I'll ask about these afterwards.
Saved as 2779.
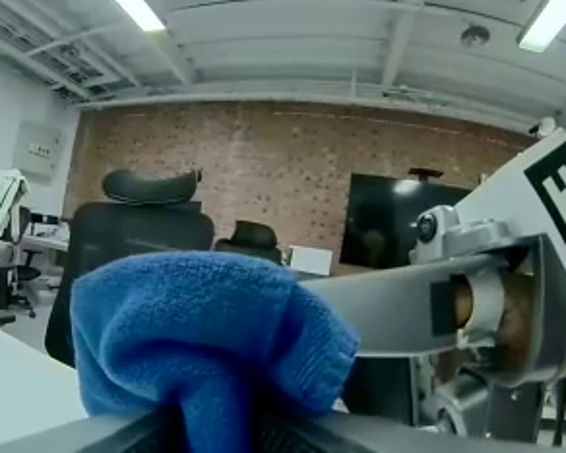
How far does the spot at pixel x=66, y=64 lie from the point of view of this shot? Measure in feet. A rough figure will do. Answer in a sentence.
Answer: Its depth is about 8 feet.
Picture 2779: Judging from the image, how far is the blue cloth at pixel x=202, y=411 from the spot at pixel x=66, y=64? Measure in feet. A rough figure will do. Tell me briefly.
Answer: About 13 feet, straight-line.
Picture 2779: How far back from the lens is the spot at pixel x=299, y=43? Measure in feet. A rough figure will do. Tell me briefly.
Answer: Somewhere near 8 feet.
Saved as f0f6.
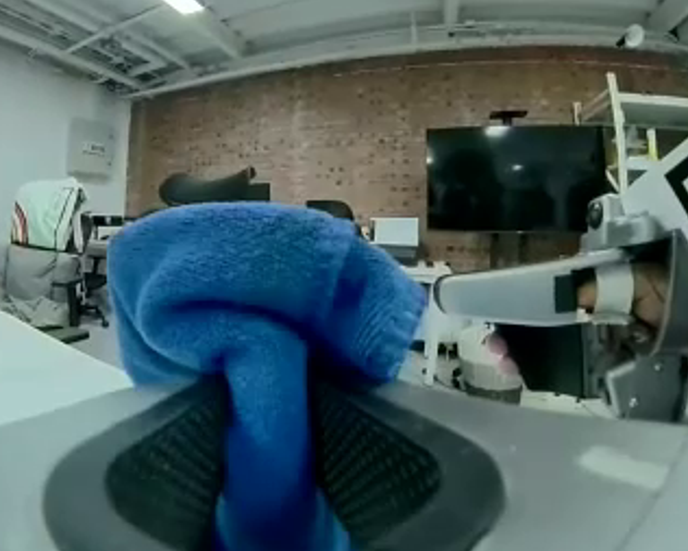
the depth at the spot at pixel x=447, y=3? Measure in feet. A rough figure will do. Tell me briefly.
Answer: 7 feet, roughly.
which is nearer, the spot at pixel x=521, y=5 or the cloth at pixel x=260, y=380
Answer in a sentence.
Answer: The closer one is the cloth at pixel x=260, y=380.
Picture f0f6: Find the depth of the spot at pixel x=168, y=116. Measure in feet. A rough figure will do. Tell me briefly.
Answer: Estimated at 10 feet.
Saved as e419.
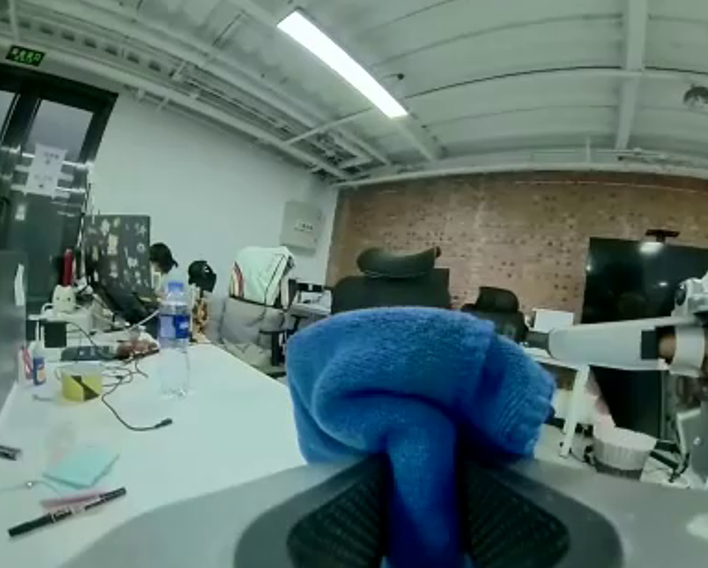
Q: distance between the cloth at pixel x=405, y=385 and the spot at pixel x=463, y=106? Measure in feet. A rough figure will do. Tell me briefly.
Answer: About 10 feet, straight-line.
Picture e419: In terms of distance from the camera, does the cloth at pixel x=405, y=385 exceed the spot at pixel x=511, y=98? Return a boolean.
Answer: false
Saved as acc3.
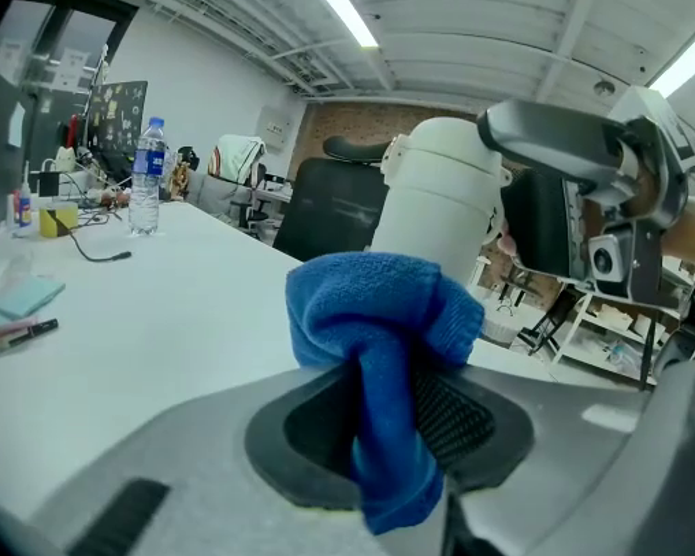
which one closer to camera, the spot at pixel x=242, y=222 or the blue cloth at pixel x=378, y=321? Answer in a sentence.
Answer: That's the blue cloth at pixel x=378, y=321.
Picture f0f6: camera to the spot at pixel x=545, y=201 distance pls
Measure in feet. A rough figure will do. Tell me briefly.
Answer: 7 feet or so.
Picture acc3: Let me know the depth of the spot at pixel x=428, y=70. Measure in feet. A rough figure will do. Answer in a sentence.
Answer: The depth is 6 feet.
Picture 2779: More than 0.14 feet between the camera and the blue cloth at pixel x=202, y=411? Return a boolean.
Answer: true
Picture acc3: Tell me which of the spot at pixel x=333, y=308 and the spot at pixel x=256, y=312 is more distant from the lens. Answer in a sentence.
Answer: The spot at pixel x=256, y=312 is further away.
